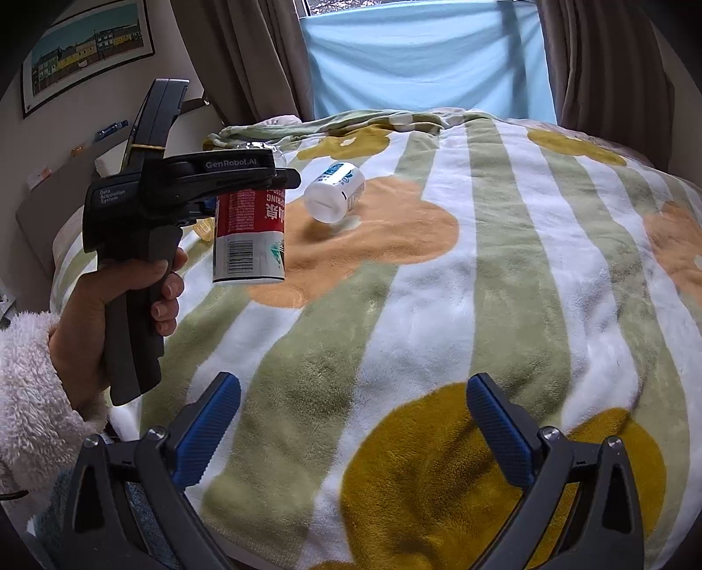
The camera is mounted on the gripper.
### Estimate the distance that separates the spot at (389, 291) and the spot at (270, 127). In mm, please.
885 millimetres

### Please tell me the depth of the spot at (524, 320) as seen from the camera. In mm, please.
164 millimetres

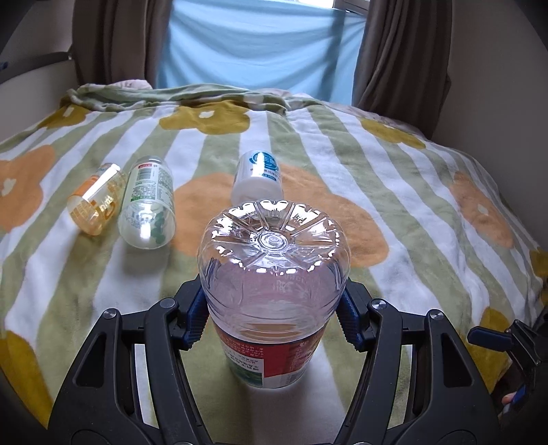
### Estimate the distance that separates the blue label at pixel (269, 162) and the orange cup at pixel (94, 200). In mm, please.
222 millimetres

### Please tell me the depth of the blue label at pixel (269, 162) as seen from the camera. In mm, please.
264 millimetres

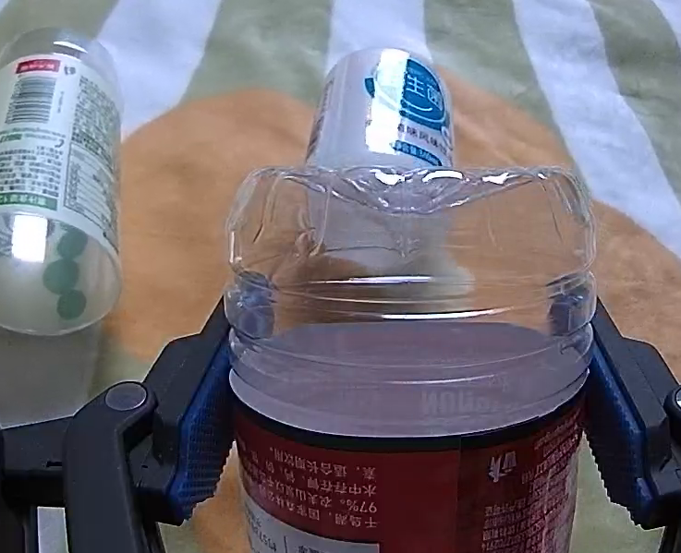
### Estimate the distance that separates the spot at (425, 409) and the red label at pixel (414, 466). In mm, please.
8 millimetres

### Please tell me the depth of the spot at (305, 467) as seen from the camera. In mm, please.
78 millimetres

